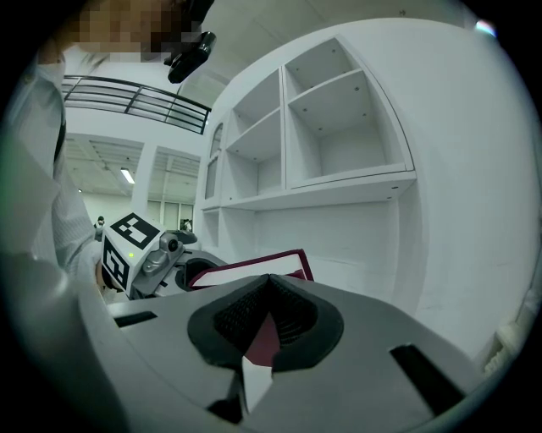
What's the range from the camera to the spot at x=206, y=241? 80.9 cm.
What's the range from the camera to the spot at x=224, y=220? 62.8 cm.
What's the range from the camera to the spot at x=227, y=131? 64.4 cm.
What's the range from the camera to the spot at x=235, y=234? 66.6 cm.
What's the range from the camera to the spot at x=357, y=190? 26.1 cm.
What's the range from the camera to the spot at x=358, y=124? 38.7 cm.
